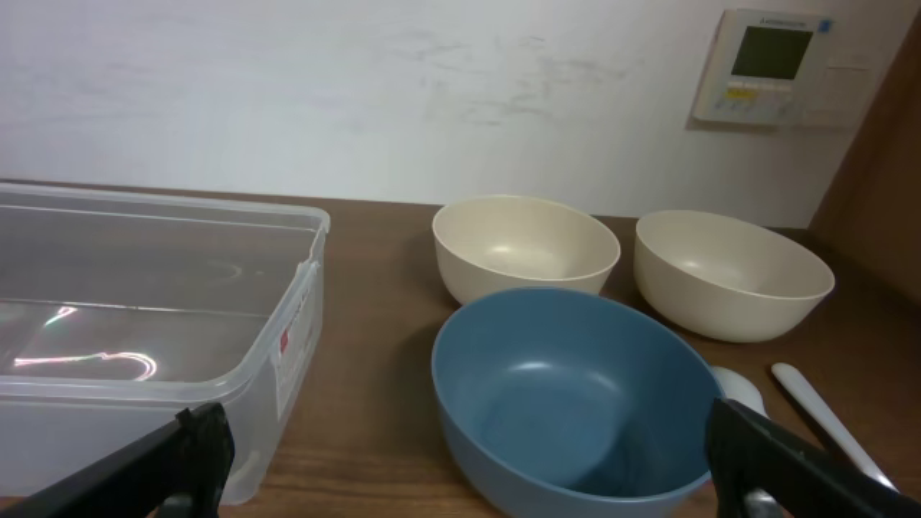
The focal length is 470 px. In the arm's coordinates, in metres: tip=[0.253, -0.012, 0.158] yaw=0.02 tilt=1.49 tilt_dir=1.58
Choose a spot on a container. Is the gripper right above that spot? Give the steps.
Container: at (161, 287)
Spot straight below the gripper: below the picture
Offset right in the picture: about -0.226 m
Offset up in the picture: about 0.246 m
Picture right, in the arm's axes = (cos(yaw), sin(yaw)) = (cos(0.02), sin(0.02)) = (1.000, 0.020)
Picture up, in the arm's axes = (-sin(yaw), cos(yaw)) = (-0.020, 1.000)
Move = offset right * picture right + offset up * picture up = -0.226 * (1.000, 0.020) + 0.246 * (-0.020, 1.000) = (-0.231, 0.241) m
Goal = tip + move = (0.253, -0.012) + (-0.231, 0.241) = (0.022, 0.229) m
Distance to move = sqrt((-0.231)^2 + 0.241^2) = 0.334 m
Lined up (within 0.02 m)? 0.334 >= 0.02, so no
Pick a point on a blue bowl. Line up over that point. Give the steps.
Blue bowl: at (577, 389)
Spot straight below the gripper: below the picture
Offset right in the picture: about 0.099 m
Offset up in the picture: about 0.178 m
Picture right, in the arm's axes = (cos(yaw), sin(yaw)) = (cos(0.02), sin(0.02)) = (1.000, 0.020)
Picture up, in the arm's axes = (-sin(yaw), cos(yaw)) = (-0.020, 1.000)
Move = offset right * picture right + offset up * picture up = 0.099 * (1.000, 0.020) + 0.178 * (-0.020, 1.000) = (0.095, 0.180) m
Goal = tip + move = (0.253, -0.012) + (0.095, 0.180) = (0.348, 0.168) m
Distance to move = sqrt(0.095^2 + 0.180^2) = 0.204 m
Already lined up (within 0.02 m)? 0.204 >= 0.02, so no
